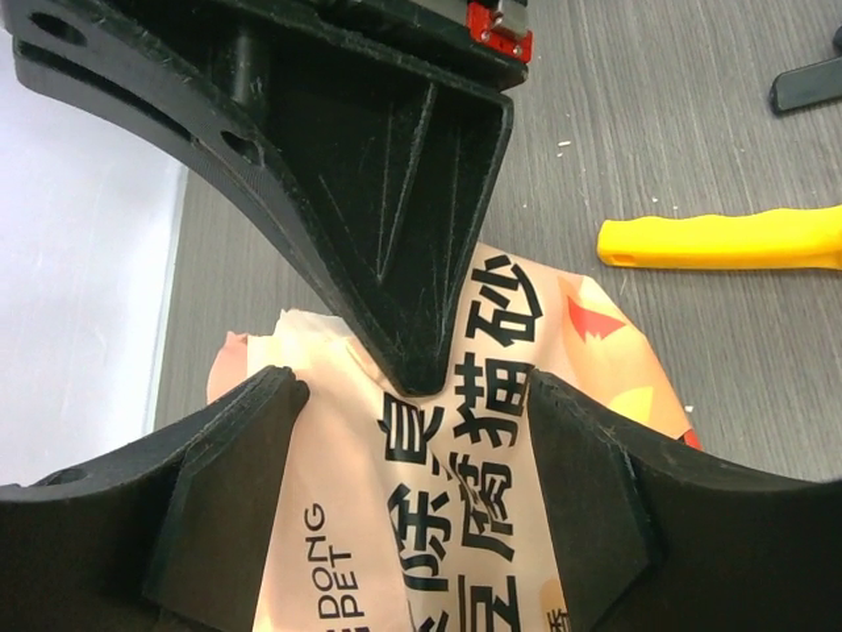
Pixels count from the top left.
Is the gap between the fingertips and the bag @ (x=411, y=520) smaller than 50 millimetres? Return a boolean.
Answer:
true
